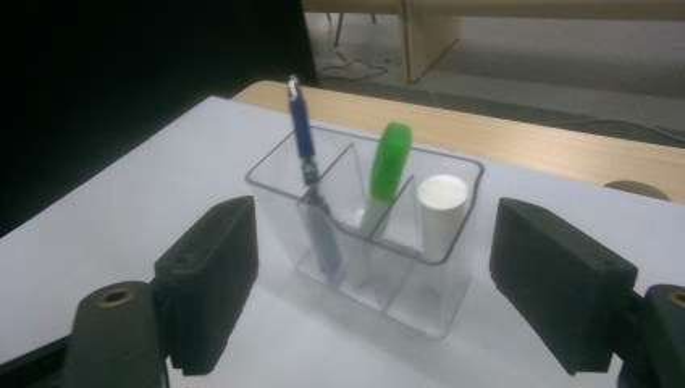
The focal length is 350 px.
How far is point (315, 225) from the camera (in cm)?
20.3
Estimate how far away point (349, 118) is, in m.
0.47
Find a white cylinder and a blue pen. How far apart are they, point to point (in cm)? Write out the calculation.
White cylinder: pixel (441, 210), depth ≈ 18.3 cm
Blue pen: pixel (312, 186), depth ≈ 21.6 cm
Offset in the image plane ≈ 7.1 cm
Depth offset = 21.6 − 18.3 = 3.3 cm
Distance = √(offset in the image plane² + depth offset²) = √(7.1² + 3.3²) = 7.8 cm
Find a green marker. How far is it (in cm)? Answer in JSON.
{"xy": [386, 173], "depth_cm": 19.0}
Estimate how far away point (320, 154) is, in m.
0.24
